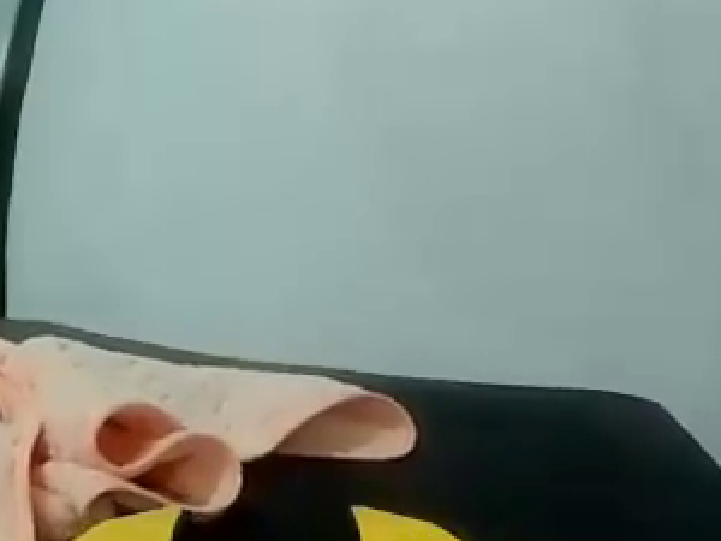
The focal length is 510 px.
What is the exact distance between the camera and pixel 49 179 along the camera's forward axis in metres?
0.921

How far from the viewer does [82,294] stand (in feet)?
2.843

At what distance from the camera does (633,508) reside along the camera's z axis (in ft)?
0.745

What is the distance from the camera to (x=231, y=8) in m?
0.759

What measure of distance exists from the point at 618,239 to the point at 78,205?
36.37 inches

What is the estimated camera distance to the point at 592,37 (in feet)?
1.839

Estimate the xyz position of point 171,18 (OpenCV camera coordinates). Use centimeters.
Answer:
(-33.1, -47.2, 81.0)

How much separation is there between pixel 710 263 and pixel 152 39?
960 millimetres

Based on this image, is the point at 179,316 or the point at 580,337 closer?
the point at 580,337

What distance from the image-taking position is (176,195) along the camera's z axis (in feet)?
2.575

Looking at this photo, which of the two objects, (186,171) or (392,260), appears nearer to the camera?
(392,260)

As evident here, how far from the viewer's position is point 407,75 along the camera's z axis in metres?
0.653

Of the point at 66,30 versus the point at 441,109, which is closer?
the point at 441,109

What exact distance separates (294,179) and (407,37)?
25.9 centimetres

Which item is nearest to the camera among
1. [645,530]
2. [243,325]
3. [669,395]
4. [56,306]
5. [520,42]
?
[645,530]

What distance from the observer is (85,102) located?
888 millimetres

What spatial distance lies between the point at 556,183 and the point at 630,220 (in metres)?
0.103

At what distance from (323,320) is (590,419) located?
15.15 inches

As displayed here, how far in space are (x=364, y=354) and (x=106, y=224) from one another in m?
0.538

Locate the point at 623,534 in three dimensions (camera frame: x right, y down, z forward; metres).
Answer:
(0.132, 0.123, 0.198)

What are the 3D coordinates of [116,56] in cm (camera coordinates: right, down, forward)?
(-46.7, -43.2, 85.9)

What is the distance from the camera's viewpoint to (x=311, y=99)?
0.702m

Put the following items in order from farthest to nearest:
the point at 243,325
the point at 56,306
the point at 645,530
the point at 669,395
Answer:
the point at 56,306
the point at 243,325
the point at 669,395
the point at 645,530
